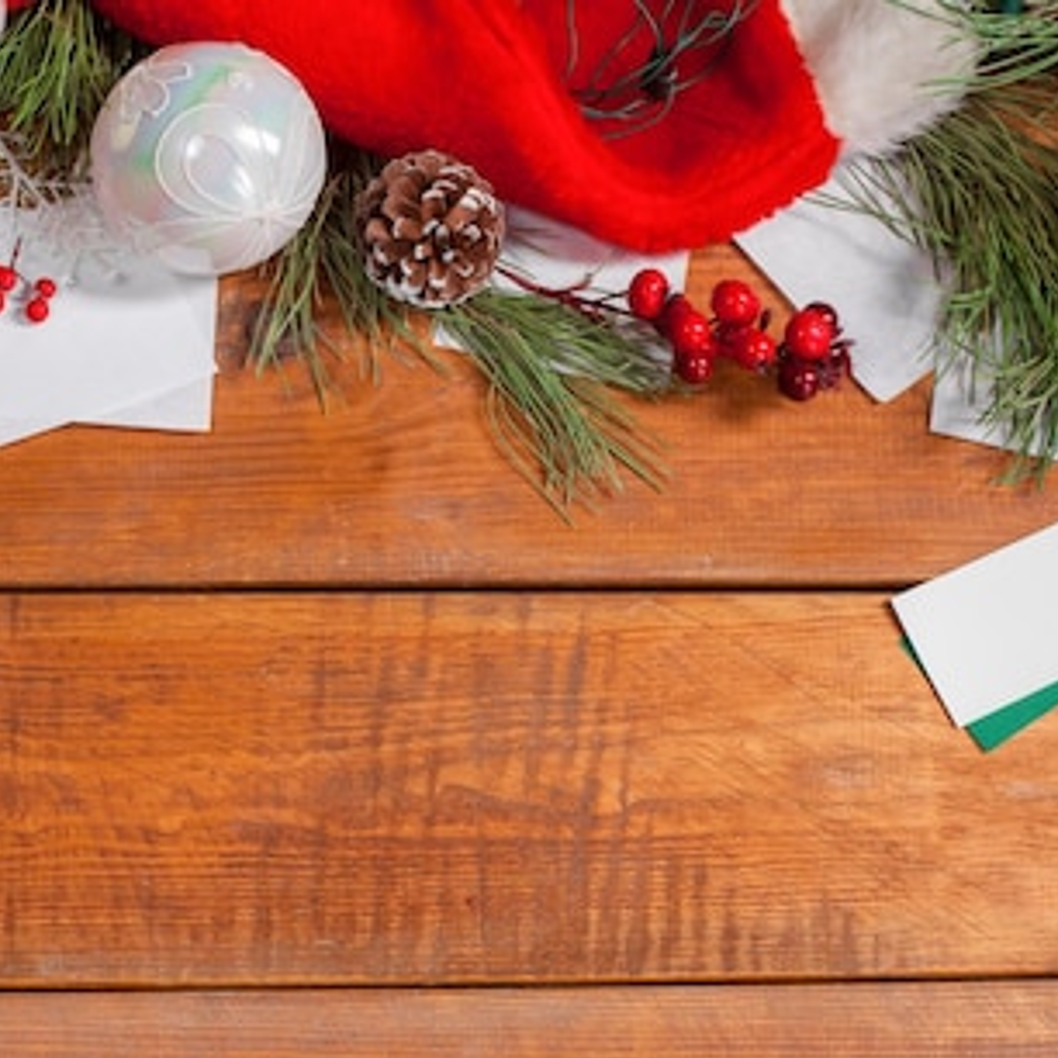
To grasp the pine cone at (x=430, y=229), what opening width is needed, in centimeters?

It's about 5.0 cm across.

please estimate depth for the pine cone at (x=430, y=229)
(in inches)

Estimated at 40.5 in.

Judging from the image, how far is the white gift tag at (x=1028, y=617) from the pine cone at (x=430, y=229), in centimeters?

The distance is about 24.2 cm.

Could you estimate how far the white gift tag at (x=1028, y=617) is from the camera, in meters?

Roughly 1.053 m from the viewpoint.

